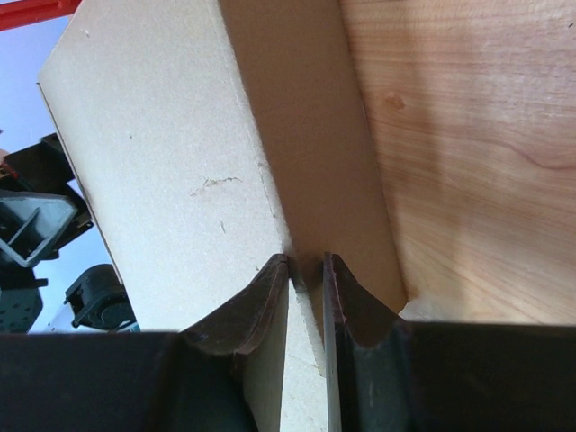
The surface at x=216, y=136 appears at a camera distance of 149 millimetres.
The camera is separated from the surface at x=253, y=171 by 138 millimetres.
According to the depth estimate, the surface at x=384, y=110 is 158 millimetres from the camera.
